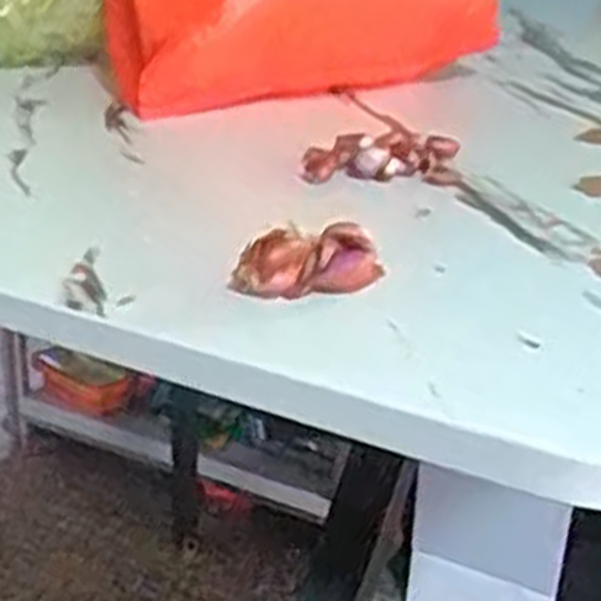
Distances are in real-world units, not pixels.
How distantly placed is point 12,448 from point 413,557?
0.643 metres

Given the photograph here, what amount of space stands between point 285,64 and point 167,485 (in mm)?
919

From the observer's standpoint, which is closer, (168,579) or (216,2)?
(216,2)

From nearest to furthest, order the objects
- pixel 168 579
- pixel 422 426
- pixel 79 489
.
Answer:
pixel 422 426 → pixel 168 579 → pixel 79 489

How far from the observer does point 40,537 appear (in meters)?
1.441

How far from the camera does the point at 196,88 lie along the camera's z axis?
644 millimetres

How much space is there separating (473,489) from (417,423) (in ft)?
3.080

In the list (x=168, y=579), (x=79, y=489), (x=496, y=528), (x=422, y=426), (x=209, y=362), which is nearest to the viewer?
(x=422, y=426)

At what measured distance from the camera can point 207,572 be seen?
4.507ft

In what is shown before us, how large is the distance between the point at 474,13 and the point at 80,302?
0.425m

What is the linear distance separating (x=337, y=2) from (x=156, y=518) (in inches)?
37.81

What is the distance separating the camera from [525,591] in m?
1.232

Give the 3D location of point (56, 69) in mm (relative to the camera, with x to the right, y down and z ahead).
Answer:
(-161, -152, 751)

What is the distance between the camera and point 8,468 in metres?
1.598

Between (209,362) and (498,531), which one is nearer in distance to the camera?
(209,362)

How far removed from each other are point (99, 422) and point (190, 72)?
961 mm

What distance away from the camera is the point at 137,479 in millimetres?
1513

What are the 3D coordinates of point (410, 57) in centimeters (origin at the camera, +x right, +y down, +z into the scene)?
(6.5, -14.5, 69.7)

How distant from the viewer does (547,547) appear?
3.907 feet

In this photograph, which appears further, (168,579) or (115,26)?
(168,579)

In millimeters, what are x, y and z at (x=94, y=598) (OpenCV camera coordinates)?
(-250, 361, 1333)

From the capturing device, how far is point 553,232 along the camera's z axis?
0.454 m

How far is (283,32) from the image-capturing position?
65.2cm
